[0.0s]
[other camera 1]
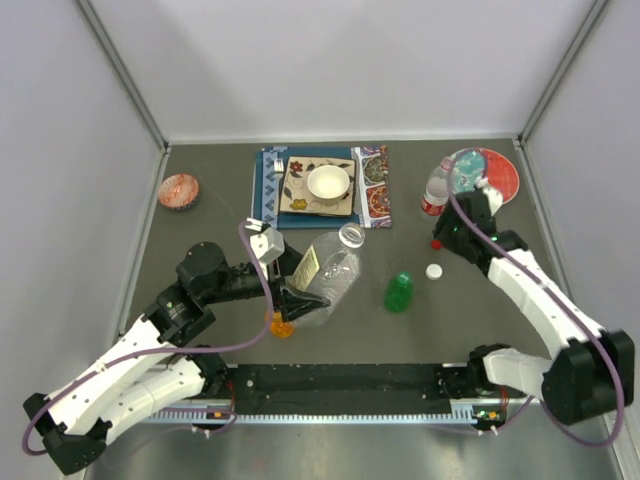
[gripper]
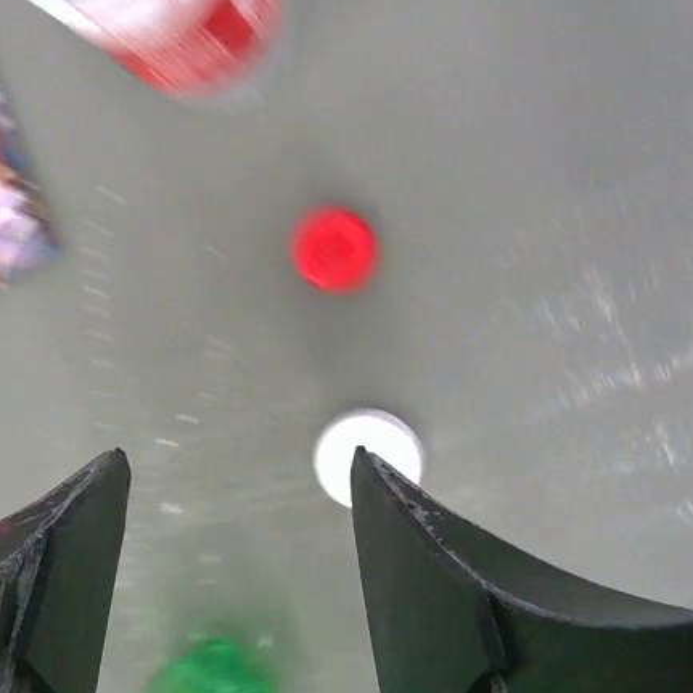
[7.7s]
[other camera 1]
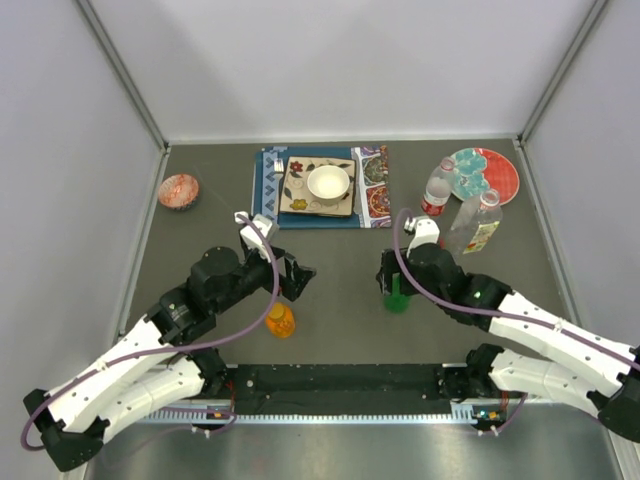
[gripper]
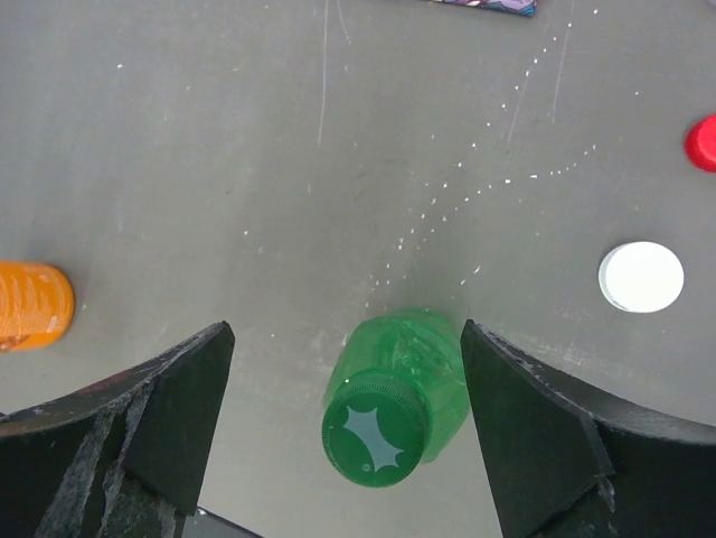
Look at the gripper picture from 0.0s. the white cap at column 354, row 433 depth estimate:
25.7 centimeters
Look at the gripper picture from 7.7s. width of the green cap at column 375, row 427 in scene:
2.8 centimeters
